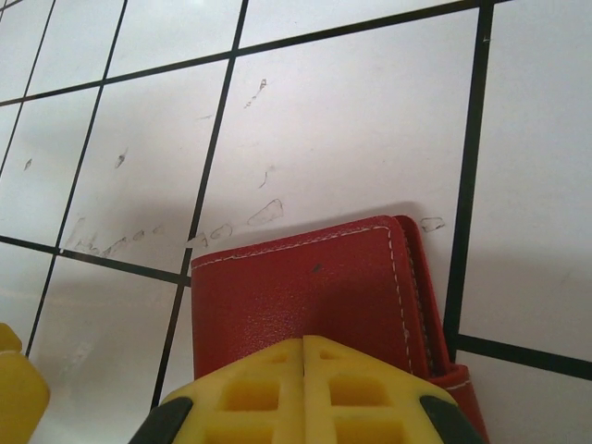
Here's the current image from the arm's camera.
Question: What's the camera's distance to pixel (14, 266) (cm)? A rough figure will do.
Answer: about 22 cm

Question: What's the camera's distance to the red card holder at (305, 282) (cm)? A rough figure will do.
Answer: about 10 cm

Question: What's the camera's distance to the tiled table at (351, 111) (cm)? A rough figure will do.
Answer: about 12 cm

